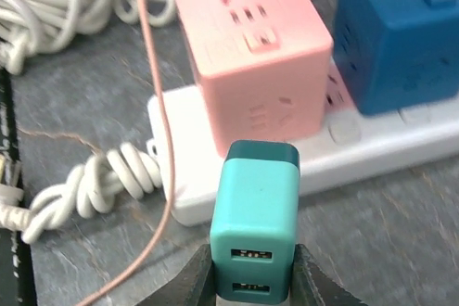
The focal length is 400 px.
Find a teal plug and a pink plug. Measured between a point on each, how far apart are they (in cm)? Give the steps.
Teal plug: at (256, 208), depth ≈ 12.1 cm
Pink plug: at (256, 33), depth ≈ 17.0 cm
Difference across the image ≈ 7.4 cm
Depth difference = 17.0 - 12.1 = 4.9 cm
Total distance = sqrt(difference across the image^2 + depth difference^2) = sqrt(7.4^2 + 4.9^2) = 8.9 cm
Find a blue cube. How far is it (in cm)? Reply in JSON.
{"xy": [414, 30], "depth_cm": 17.5}
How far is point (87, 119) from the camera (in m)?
0.271
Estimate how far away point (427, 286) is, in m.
0.213
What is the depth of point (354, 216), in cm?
23.2
